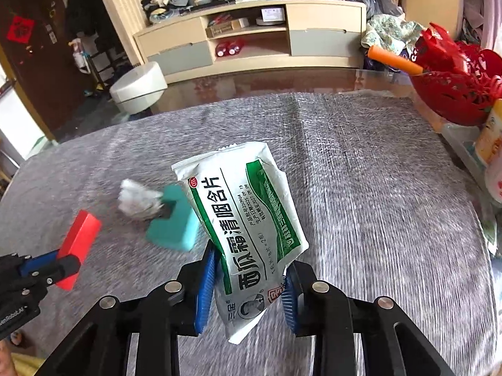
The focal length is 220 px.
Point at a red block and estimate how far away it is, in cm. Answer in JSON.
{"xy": [84, 230], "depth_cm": 16.2}
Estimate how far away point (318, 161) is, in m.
0.22
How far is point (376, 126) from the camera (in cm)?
24.0
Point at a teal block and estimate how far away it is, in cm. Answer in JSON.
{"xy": [176, 232], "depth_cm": 17.8}
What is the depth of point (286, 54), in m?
1.16
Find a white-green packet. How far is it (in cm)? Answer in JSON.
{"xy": [237, 191], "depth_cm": 10.9}
